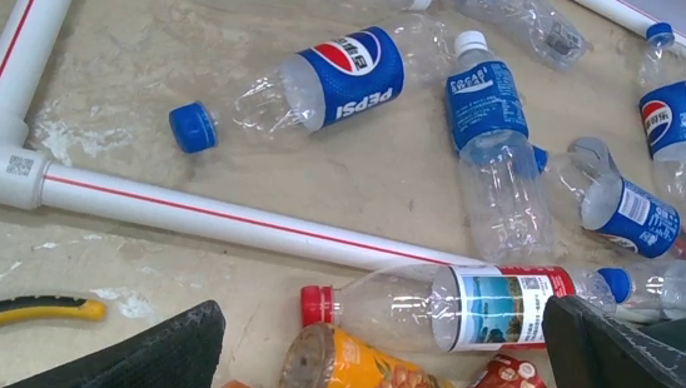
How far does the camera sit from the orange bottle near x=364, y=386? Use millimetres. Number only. 314
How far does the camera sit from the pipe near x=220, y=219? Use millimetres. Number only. 361
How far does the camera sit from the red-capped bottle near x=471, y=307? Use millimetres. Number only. 355
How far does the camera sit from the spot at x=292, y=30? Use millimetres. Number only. 461
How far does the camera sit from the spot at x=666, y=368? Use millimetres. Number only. 85
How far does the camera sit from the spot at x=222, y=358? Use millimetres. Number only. 356
